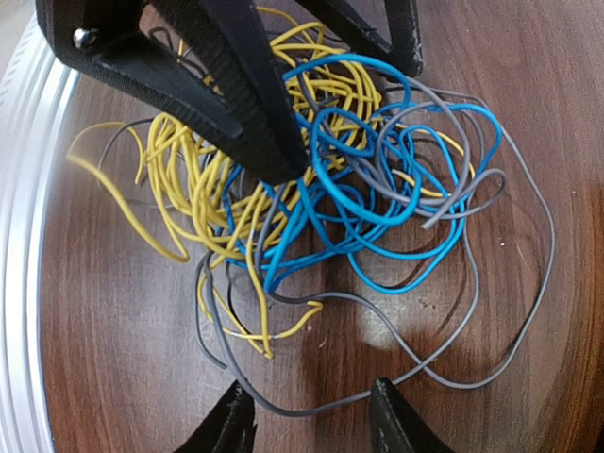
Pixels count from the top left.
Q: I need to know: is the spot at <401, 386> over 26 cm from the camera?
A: no
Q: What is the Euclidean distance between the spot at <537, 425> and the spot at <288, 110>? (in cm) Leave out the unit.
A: 16.7
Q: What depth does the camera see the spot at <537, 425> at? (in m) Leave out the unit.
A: 0.102
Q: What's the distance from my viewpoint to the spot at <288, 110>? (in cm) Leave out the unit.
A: 6.0
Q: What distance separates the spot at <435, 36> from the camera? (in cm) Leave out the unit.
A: 14.0
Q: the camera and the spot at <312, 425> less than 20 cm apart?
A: yes
